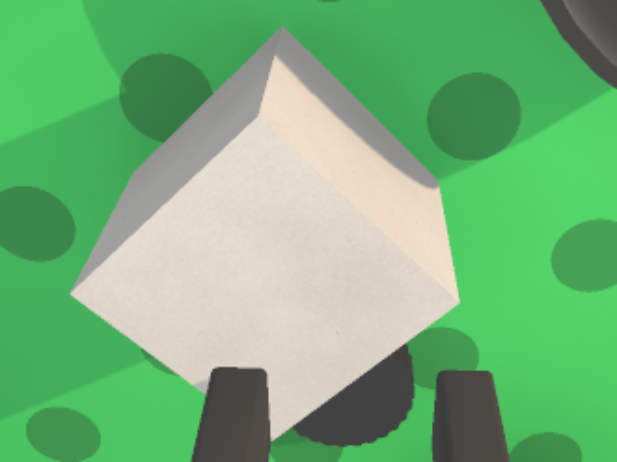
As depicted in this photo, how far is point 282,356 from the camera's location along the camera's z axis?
0.165 metres

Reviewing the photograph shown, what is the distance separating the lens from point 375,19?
0.183 m

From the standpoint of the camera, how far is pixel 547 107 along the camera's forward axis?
0.191 metres

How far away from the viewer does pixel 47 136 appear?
0.201m

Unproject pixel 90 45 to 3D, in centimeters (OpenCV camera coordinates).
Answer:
(-4.8, -4.1, 19.0)

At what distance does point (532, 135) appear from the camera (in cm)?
19.4

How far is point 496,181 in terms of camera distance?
201 millimetres

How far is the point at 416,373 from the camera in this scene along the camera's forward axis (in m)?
0.231

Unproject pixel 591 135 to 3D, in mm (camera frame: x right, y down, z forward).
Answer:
(66, -22, 194)

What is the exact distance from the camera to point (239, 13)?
0.604 feet
